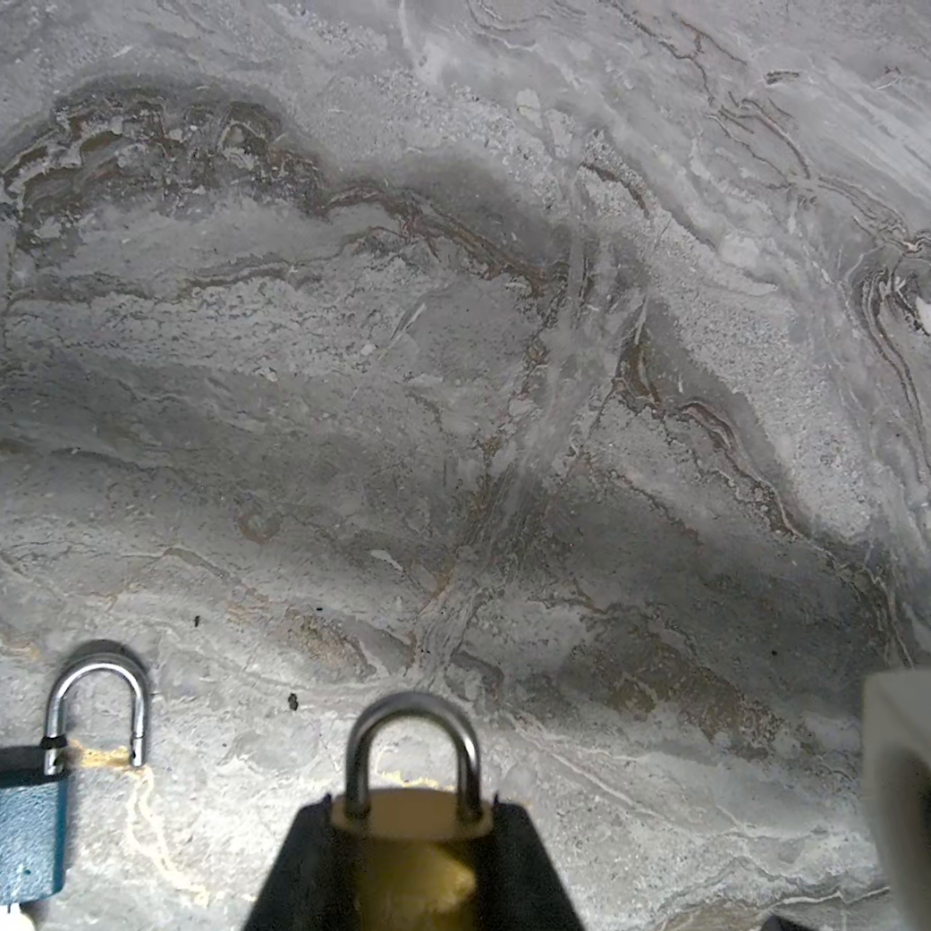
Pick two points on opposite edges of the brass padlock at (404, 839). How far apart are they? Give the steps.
Real span ≈ 1.9 cm
Edges: (341, 839), (481, 839)
Span in the image = 481 - 341 = 140 px
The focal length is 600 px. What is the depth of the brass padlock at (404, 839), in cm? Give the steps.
Distance from the camera = focal length · real span / span in the image = 600 · 1.9 / 140 = 8.1 cm
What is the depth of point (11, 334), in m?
0.206
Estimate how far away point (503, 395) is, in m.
0.257
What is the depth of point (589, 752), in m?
0.262
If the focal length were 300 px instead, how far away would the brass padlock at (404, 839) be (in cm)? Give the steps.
Distance from the camera = focal length · real span / span in the image = 300 · 1.9 / 140 = 4.1 cm
